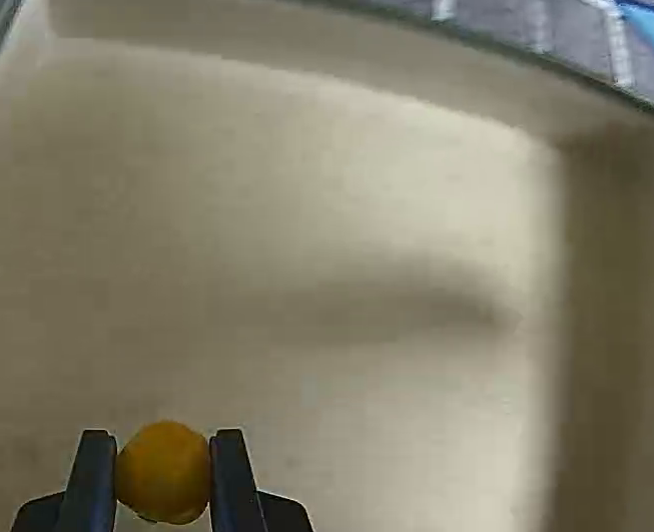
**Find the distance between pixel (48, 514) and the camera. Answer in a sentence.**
Pixel (48, 514) sits about 87 millimetres away.

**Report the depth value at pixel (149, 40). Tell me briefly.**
173 millimetres, roughly.

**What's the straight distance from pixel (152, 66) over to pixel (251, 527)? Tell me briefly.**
Somewhere around 137 millimetres.

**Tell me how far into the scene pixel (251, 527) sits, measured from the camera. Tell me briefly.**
89 millimetres from the camera.

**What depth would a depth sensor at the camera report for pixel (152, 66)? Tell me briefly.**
Around 173 millimetres.

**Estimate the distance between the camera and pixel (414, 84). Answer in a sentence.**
That's 181 millimetres.

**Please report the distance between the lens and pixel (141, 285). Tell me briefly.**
Roughly 153 millimetres.

